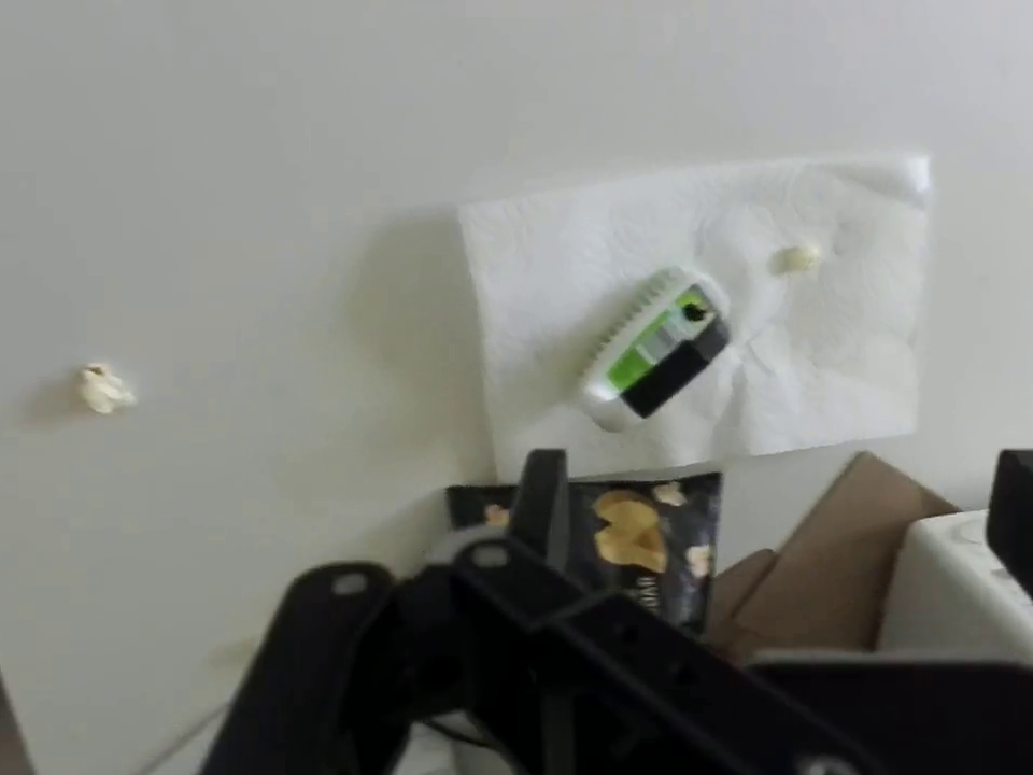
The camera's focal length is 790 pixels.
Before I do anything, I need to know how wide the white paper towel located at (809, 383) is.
172 mm
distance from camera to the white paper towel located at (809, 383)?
490 mm
